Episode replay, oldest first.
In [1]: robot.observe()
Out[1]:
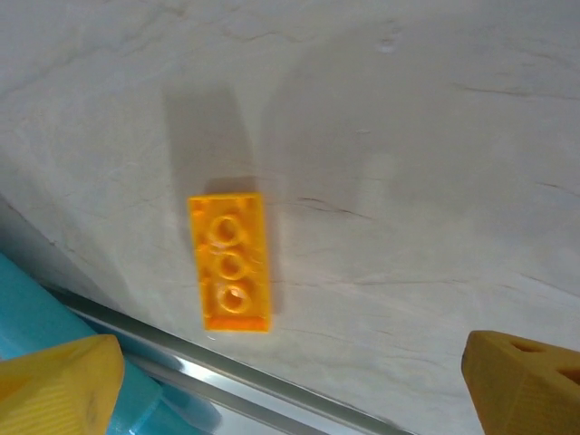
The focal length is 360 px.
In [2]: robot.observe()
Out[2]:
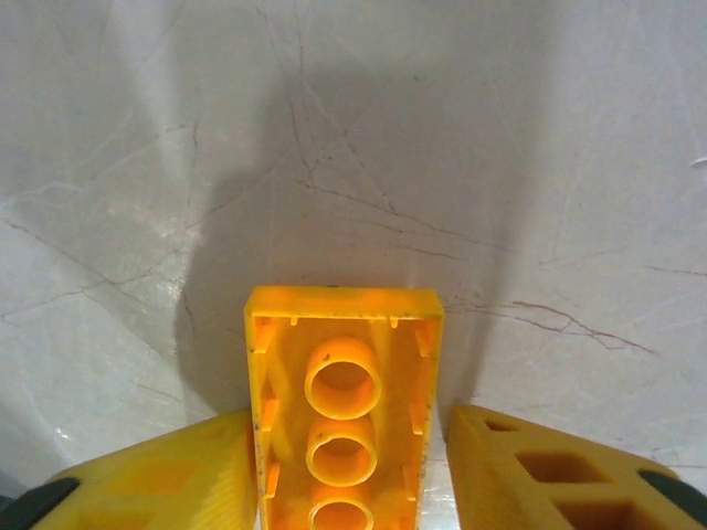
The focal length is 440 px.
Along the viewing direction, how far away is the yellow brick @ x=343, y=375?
about 8.0 centimetres

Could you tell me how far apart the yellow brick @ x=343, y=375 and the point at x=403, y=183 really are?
about 3.6 centimetres

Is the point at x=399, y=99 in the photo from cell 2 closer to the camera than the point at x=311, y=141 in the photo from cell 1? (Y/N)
Y

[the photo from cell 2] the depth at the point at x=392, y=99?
about 6.9 centimetres

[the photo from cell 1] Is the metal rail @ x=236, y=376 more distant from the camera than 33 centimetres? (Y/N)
N

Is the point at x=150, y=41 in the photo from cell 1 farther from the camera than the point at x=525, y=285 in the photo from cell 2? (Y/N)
Y

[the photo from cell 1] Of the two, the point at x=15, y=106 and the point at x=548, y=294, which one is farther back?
the point at x=15, y=106

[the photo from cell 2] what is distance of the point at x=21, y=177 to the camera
about 7.4 centimetres

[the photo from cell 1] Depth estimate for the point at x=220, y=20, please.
about 15.0 centimetres

